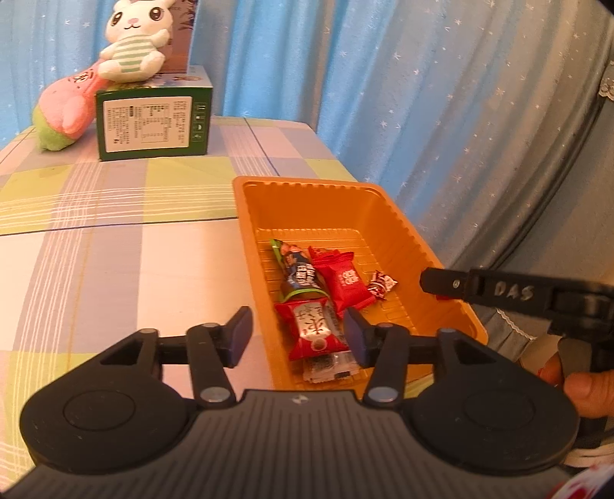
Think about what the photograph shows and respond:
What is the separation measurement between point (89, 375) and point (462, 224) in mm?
1164

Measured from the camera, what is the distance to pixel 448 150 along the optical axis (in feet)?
2.81

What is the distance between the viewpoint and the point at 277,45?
0.65m

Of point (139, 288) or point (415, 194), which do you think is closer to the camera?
point (139, 288)

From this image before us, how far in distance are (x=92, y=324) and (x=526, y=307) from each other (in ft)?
1.08

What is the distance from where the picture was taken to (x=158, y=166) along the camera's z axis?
1.388 feet

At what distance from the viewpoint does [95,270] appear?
0.848ft

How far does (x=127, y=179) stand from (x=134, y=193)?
4.4 centimetres

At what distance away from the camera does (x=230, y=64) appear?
62.8cm

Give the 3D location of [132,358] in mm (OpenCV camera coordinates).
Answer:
(-56, 39, 79)

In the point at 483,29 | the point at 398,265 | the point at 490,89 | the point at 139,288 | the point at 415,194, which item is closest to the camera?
the point at 139,288

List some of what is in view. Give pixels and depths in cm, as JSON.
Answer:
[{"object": "desk", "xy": [115, 238], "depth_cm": 29.8}, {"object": "orange tray", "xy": [388, 215], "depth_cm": 37.4}]

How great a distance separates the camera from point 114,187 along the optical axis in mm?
360

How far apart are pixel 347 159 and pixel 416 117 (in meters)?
0.26

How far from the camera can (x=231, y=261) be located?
12.72 inches

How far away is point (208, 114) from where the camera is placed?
1.416 ft

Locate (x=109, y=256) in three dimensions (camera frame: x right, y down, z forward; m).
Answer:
(-0.217, 0.016, 0.277)

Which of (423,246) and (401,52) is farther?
(401,52)
